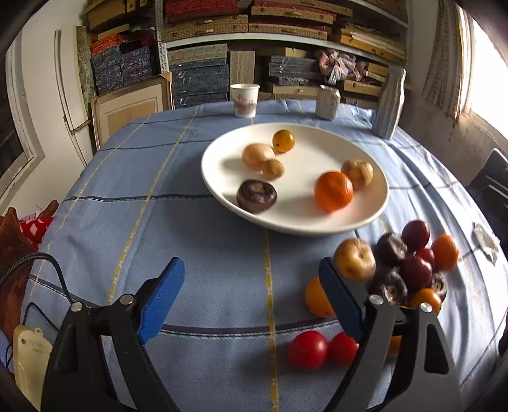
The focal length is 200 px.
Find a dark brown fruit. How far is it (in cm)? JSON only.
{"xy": [256, 196], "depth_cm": 19.9}
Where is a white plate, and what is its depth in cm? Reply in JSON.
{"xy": [318, 152], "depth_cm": 31.6}
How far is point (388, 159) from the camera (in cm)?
33.0
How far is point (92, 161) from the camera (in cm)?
31.5
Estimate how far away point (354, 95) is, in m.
1.08
